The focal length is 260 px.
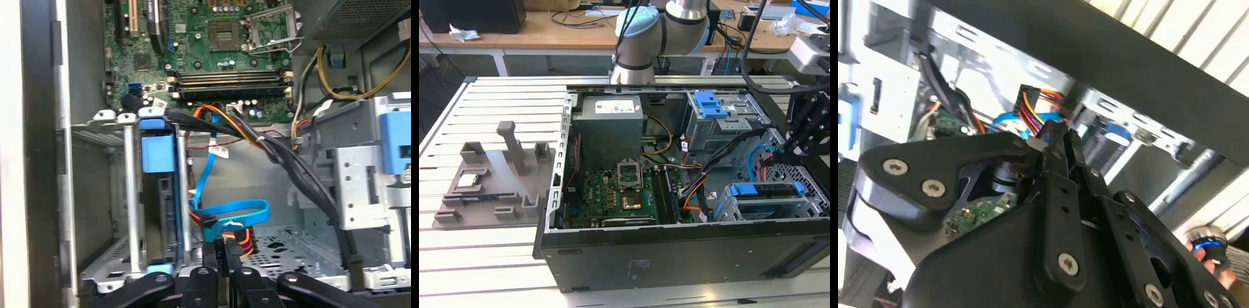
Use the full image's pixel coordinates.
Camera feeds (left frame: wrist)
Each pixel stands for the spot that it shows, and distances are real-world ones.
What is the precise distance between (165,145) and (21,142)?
0.094 metres

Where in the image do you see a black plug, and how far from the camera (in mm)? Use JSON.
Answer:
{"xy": [221, 250], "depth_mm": 157}

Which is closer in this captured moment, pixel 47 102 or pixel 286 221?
pixel 47 102

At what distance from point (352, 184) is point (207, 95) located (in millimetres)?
195

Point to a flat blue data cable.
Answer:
(257, 216)

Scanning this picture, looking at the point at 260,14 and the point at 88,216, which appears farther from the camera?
the point at 260,14

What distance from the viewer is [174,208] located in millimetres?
191

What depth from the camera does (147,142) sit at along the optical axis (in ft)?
0.609

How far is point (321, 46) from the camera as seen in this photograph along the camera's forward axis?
33.2 cm

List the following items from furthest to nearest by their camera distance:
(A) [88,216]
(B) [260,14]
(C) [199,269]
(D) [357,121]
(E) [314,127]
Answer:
(B) [260,14]
(E) [314,127]
(A) [88,216]
(D) [357,121]
(C) [199,269]

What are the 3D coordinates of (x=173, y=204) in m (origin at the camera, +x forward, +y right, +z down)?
(0.191, -0.023, 0.035)

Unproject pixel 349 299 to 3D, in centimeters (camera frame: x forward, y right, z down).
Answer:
(9.3, 5.3, 5.2)

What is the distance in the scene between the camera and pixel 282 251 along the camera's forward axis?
27.1 cm

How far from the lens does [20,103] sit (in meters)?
0.166

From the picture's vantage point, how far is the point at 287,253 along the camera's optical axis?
262mm

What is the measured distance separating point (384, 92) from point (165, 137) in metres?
0.276

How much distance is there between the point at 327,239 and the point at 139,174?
219 mm

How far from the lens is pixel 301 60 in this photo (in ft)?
1.149

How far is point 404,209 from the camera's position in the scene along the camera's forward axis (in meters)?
0.187
